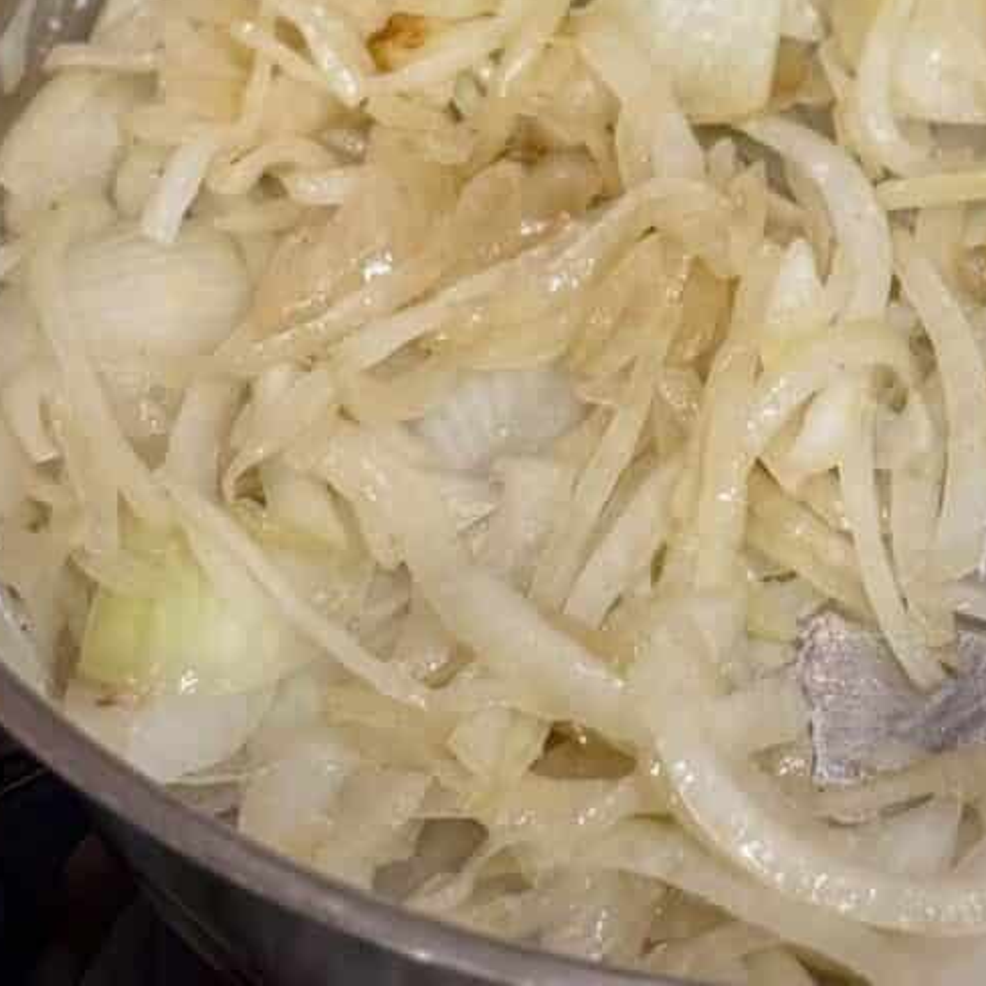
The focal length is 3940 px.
* **the sliced onion seen at (795, 839) distance to camera:** 46 centimetres.
* **distance the sliced onion seen at (795, 839) to pixel (273, 643):** 7 centimetres.
* **real distance pixel (849, 344) to pixel (843, 558):** 3 centimetres.
* **depth to pixel (849, 344):** 50 centimetres.
